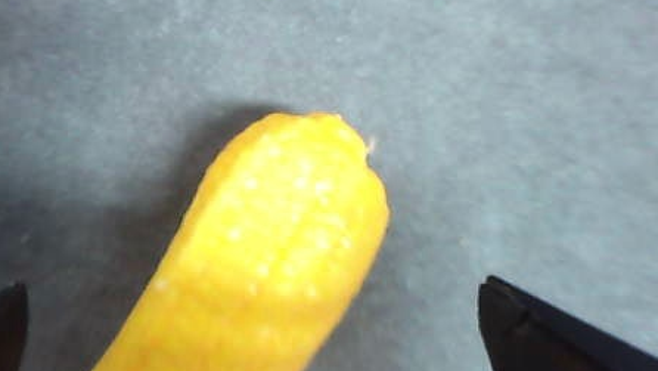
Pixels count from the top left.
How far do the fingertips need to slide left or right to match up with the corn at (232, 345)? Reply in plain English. The left/right displacement of the corn at (232, 345) relative to the tool tip is 0.5 centimetres to the left.
